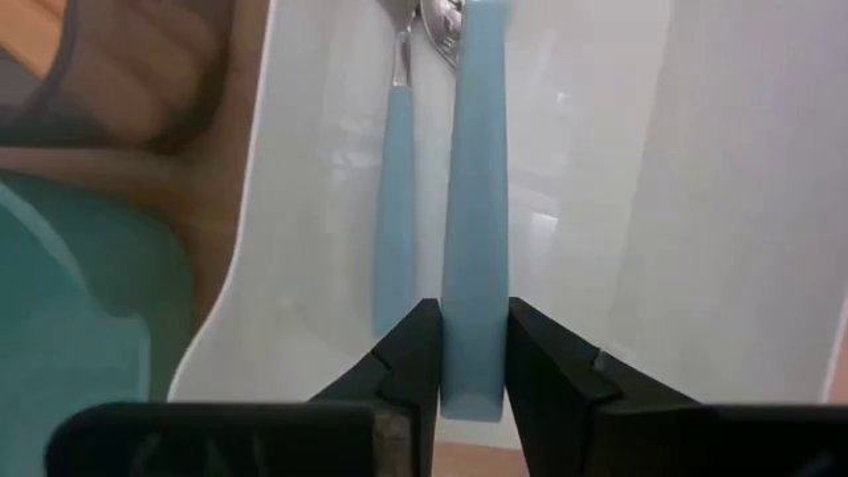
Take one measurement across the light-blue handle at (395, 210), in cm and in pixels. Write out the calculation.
True size ≈ 1.3 cm
Endpoints: (378, 210), (414, 211)
Size in the image = √((414 − 378)² + (211 − 210)²) = 36 px
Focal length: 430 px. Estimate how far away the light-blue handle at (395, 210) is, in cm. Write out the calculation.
Depth = focal length × true size / size in the image = 430 × 1.3 / 36 = 15.5 cm
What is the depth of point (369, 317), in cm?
16.1
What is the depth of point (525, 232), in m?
0.162
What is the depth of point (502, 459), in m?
0.175
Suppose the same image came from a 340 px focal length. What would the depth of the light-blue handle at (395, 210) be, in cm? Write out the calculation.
Depth = focal length × true size / size in the image = 340 × 1.3 / 36 = 12.3 cm
